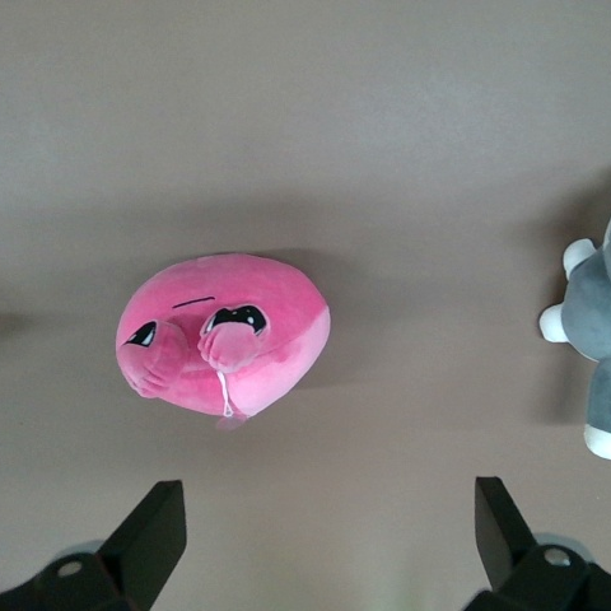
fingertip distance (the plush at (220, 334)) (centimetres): 19.6
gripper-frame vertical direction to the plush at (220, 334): up
